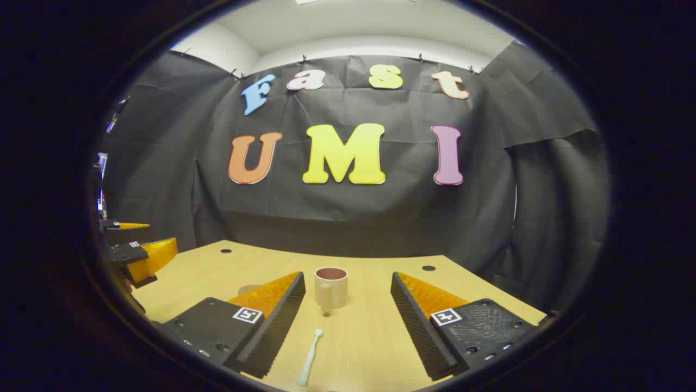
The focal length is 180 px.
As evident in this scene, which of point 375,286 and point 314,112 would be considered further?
point 314,112

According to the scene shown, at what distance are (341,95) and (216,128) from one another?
0.819 meters

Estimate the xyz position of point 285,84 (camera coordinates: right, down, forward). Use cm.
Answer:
(-39.9, -82.5, 78.7)

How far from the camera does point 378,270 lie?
580 mm

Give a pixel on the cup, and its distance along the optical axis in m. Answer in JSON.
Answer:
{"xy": [331, 287], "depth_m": 0.340}

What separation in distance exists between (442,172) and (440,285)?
506 mm

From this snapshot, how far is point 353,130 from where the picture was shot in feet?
2.434

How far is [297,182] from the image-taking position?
753 millimetres

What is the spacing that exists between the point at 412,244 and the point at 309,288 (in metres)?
0.493

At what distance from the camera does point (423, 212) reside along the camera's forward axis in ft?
2.284

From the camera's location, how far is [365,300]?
388 mm

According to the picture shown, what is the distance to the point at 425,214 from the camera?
696 mm

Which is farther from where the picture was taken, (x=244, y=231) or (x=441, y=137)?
(x=244, y=231)

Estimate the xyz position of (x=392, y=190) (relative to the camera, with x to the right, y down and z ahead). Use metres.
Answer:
(0.175, -0.049, 0.704)

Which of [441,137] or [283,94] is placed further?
[283,94]

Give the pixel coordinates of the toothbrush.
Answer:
(310, 357)

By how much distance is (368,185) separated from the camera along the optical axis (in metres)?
0.721

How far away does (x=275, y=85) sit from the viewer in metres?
0.791

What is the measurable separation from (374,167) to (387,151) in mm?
101
